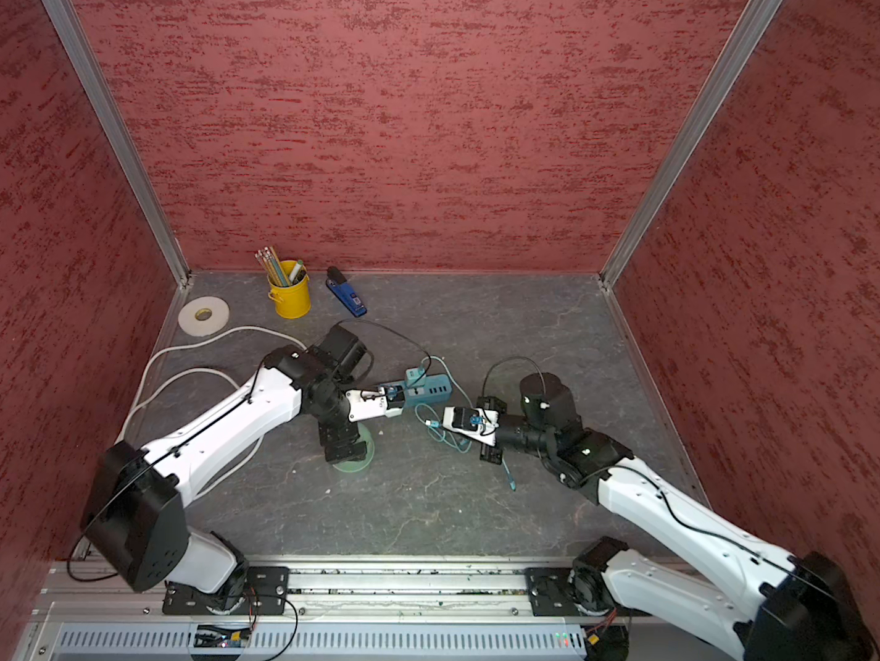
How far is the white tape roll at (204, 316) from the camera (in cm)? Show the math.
True size ~ 13.1 cm
Edges: (178, 316), (229, 316)
Size in pixels = 229 - 178 = 51 px
Focal length ~ 450 px
Depth = focal length * true size / size in pixels = 450 * 13.1 / 51 = 115.6 cm
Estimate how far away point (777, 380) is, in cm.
75.1
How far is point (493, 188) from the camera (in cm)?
104.7
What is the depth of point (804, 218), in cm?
70.5
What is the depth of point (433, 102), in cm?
89.0
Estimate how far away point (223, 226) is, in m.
1.149
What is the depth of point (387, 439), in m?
0.934
